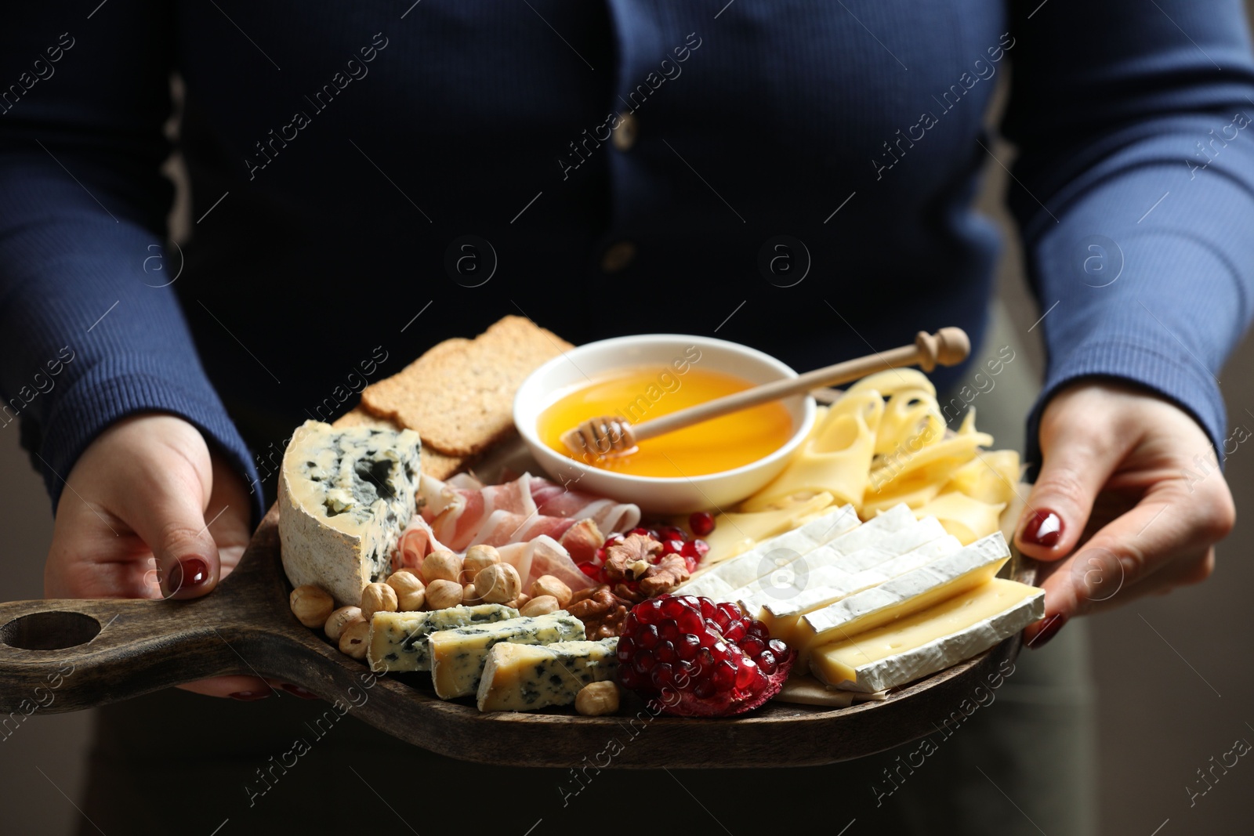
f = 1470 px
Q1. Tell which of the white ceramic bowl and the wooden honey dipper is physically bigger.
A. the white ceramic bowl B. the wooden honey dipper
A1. B

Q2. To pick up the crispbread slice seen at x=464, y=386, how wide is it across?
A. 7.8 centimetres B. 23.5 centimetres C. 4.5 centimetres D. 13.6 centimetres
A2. C

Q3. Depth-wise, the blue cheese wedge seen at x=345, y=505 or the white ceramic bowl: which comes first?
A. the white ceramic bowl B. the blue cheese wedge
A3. B

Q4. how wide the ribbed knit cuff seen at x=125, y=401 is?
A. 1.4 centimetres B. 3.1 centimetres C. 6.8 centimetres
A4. C

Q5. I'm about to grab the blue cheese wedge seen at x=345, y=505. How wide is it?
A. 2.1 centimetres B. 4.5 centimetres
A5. B

